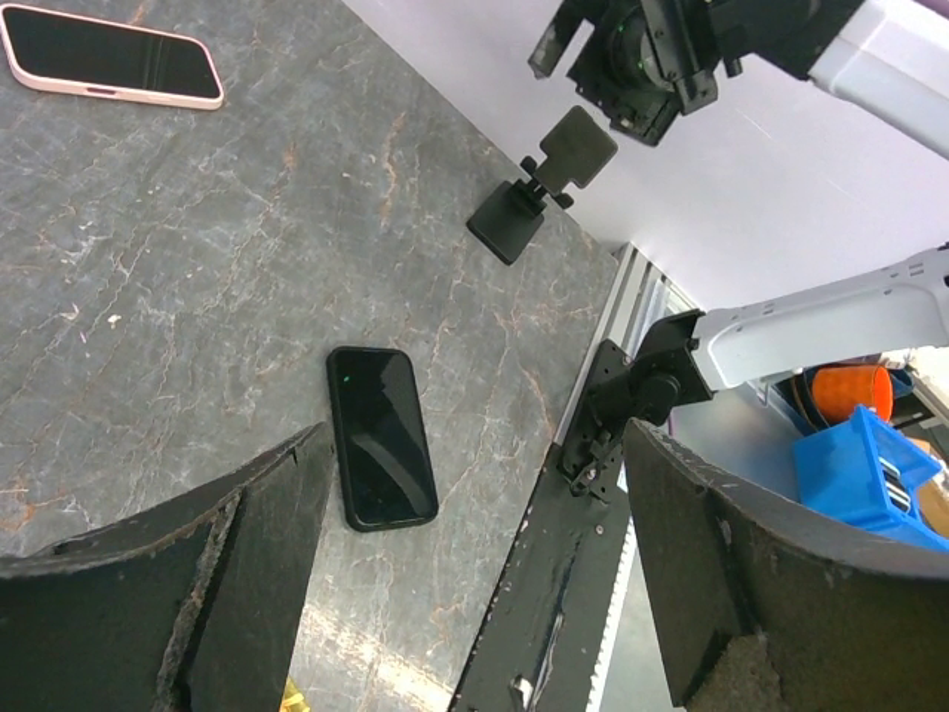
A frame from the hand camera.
The separation between the fingertips and the black phone at (383, 433) measures 33.0 cm.
